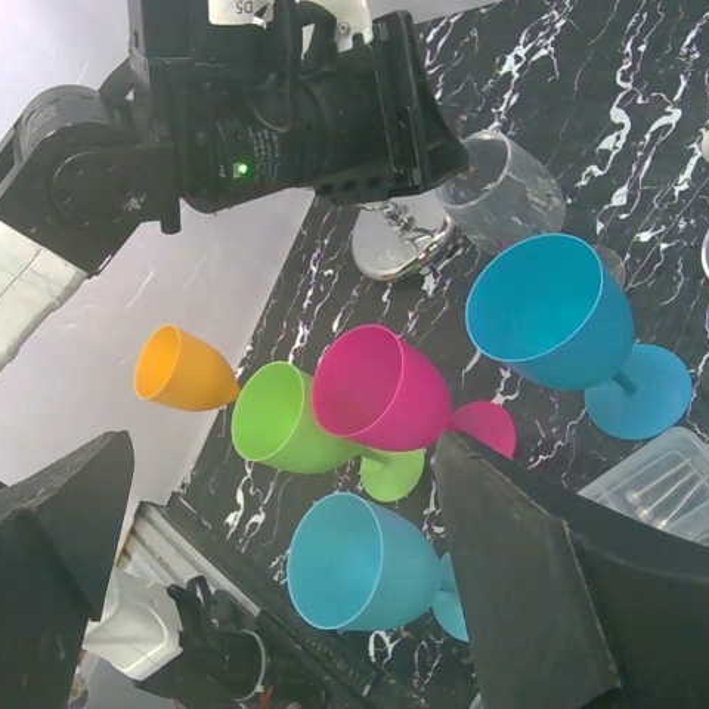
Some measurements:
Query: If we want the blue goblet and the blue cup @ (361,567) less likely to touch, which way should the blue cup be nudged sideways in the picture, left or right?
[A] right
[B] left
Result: [B] left
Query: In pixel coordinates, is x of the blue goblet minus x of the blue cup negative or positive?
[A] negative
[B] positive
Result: [B] positive
